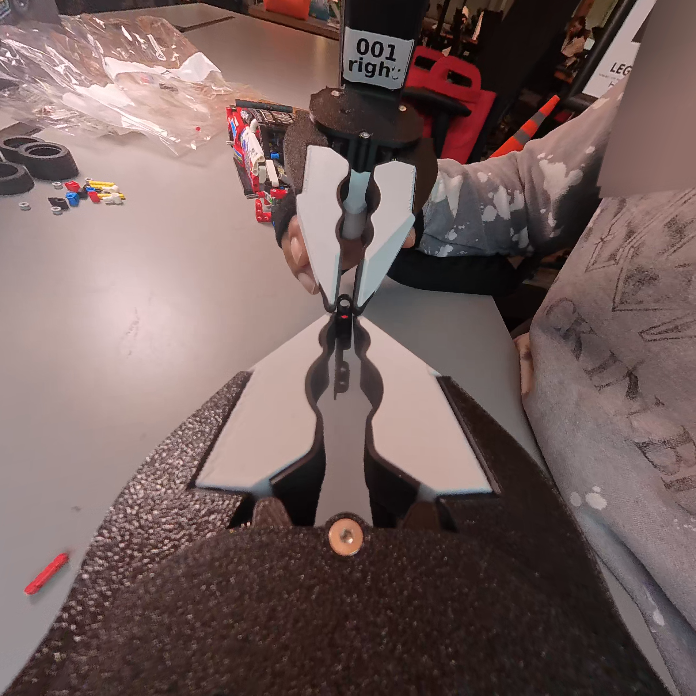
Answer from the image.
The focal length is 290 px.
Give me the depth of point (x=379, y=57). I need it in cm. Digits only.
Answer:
17.3
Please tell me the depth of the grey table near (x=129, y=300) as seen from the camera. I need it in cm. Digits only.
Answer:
24.2
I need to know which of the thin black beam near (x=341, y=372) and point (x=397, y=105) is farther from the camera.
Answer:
point (x=397, y=105)
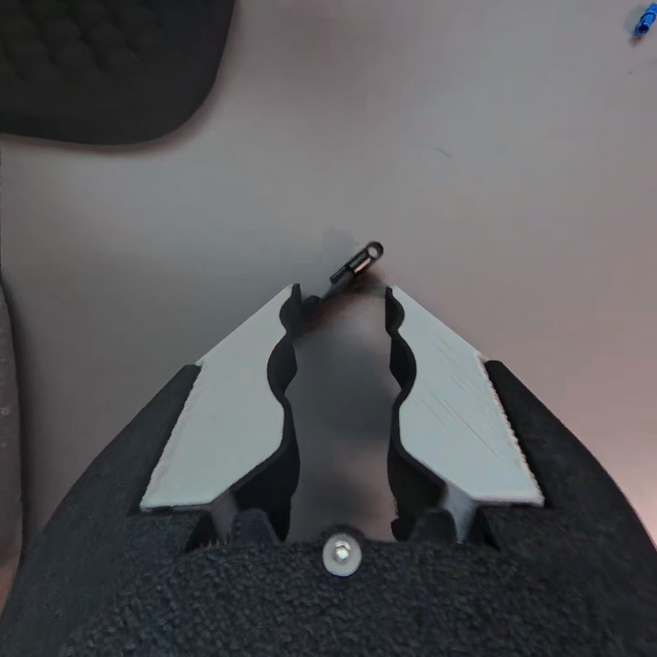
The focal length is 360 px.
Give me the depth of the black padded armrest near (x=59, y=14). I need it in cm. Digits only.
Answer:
16.7
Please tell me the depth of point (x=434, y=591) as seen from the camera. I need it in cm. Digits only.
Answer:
4.8
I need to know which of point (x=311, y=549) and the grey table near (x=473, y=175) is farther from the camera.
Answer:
grey table near (x=473, y=175)
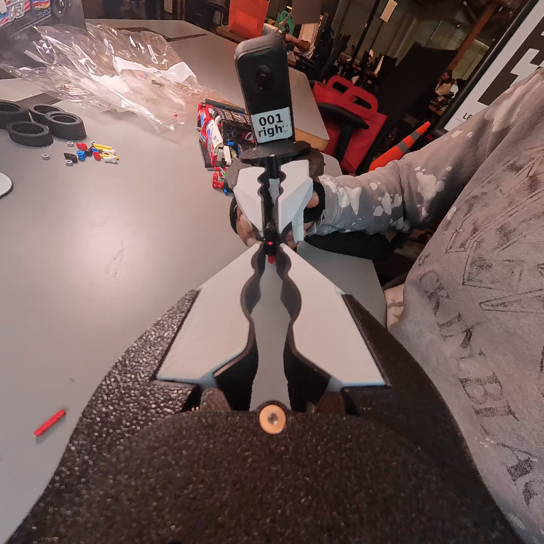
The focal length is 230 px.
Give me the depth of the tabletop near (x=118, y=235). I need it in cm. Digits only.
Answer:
26.1
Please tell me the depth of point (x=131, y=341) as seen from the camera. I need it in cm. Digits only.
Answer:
19.6
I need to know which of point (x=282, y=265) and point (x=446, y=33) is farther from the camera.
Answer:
point (x=446, y=33)
